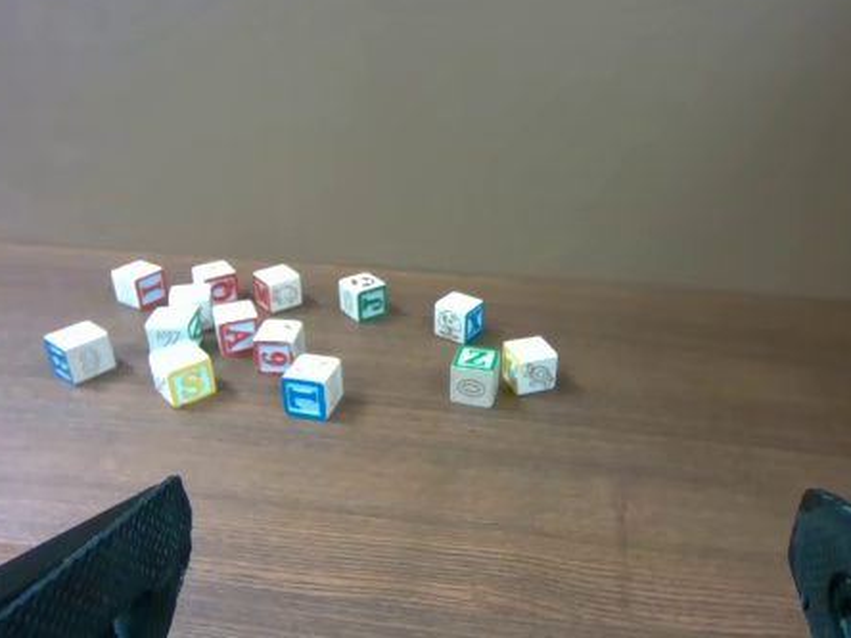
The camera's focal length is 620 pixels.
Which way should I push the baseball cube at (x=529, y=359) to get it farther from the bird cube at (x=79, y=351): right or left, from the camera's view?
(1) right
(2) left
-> (1) right
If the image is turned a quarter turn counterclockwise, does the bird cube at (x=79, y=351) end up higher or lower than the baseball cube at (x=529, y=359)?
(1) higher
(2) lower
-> (2) lower
